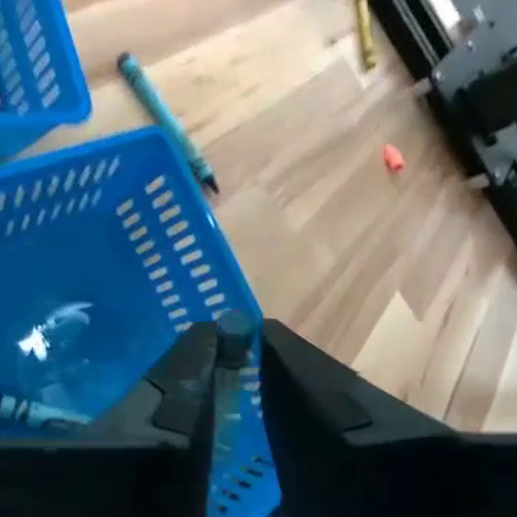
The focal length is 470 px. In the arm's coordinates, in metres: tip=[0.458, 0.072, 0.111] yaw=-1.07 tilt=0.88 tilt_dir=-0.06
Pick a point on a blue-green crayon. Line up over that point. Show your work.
Blue-green crayon: pixel (234, 342)
Going straight down, the gripper lands at: (77, 385)
Offset right in the image ~ -0.008 m (measured in the arm's xy plane; from this camera angle, the point appears right of the landing spot)
Offset up in the image ~ -0.002 m
Image right, in the arm's axes = (cos(yaw), sin(yaw)) = (cos(-1.07), sin(-1.07)) = (0.480, -0.877)
Image up, in the arm's axes = (-sin(yaw), cos(yaw)) = (0.877, 0.480)
Move = offset right * image right + offset up * image up = -0.008 * (0.480, -0.877) + (-0.002) * (0.877, 0.480) = (-0.006, 0.006) m
Goal = tip + move = (0.458, 0.072) + (-0.006, 0.006) = (0.452, 0.078) m
Distance to move = sqrt((-0.006)**2 + 0.006**2) = 0.008 m
Lined up to begin with (within 0.02 m)? 0.008 < 0.02, so yes
